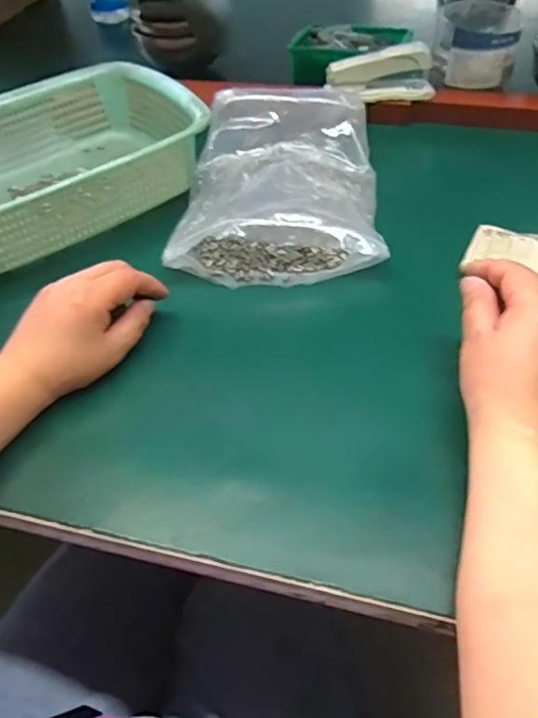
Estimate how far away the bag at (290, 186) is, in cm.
56.3
